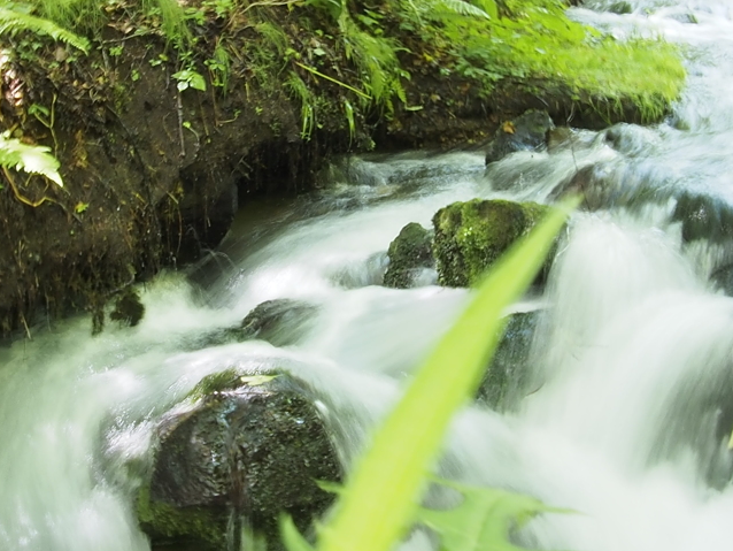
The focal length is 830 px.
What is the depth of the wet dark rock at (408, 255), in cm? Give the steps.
Endpoints: (408, 223), (408, 287)
Physical span ≈ 34.6 cm
Span in pixels = 287 - 223 = 64 px
Depth = focal length · physical span / span in pixels = 830 · 34.6 / 64 = 448.7 cm
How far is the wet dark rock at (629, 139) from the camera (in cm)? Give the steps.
Endpoints: (600, 133), (656, 143)
Physical span ≈ 39.9 cm
Span in pixels = √((656 - 600)² + (143 - 133)²) = 57 px
Depth = focal length · physical span / span in pixels = 830 · 39.9 / 57 = 581.0 cm
